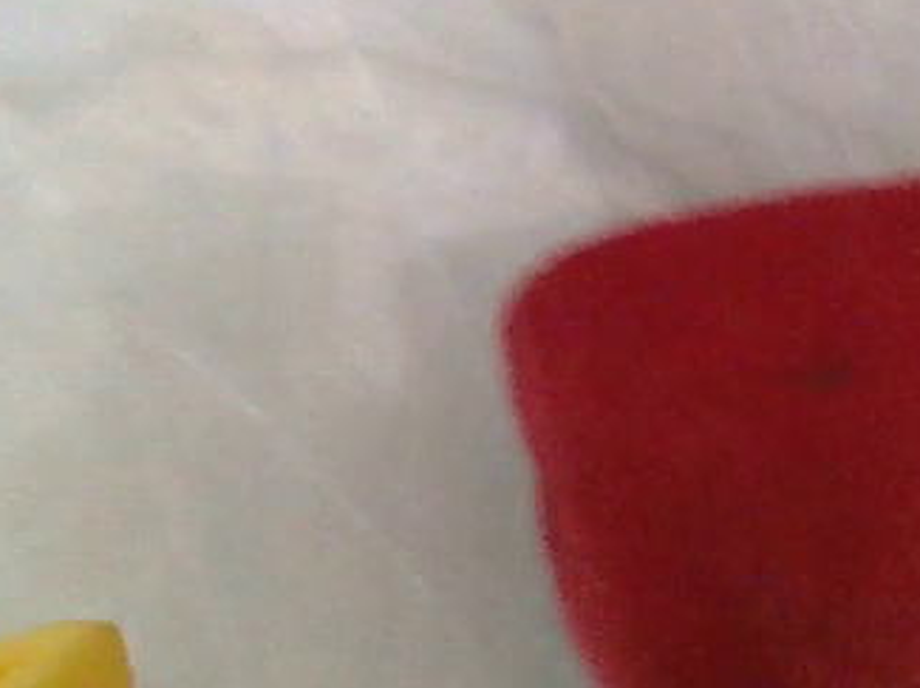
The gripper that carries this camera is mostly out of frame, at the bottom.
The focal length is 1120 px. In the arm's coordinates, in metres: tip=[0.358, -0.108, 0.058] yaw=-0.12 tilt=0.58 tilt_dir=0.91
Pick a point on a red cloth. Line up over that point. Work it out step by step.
Red cloth: pixel (864, 440)
Going straight down, the gripper lands at: (416, 573)
Error right in the picture ≈ 0.032 m
Error up in the picture ≈ 0.019 m
Picture right, in the arm's axes = (cos(yaw), sin(yaw)) = (cos(-0.12), sin(-0.12)) = (0.993, -0.120)
Picture up, in the arm's axes = (-sin(yaw), cos(yaw)) = (0.120, 0.993)
Move = error right × picture right + error up × picture up = 0.032 × (0.993, -0.120) + 0.019 × (0.120, 0.993) = (0.034, 0.015) m
Goal = tip + move = (0.358, -0.108) + (0.034, 0.015) = (0.392, -0.093) m
Length of the move = √(0.034² + 0.015²) = 0.037 m
Lined up to begin with (within 0.02 m)? 0.037 ≥ 0.02, so no
